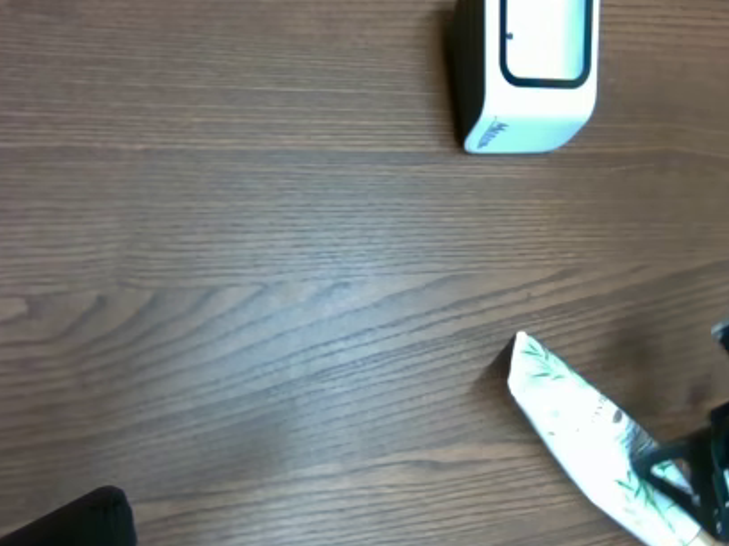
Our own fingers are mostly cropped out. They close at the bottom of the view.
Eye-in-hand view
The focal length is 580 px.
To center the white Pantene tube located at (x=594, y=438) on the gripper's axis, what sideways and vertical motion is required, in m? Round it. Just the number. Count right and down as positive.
[0.11, 0.18]
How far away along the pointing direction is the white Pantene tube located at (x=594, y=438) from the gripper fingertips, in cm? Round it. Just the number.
25
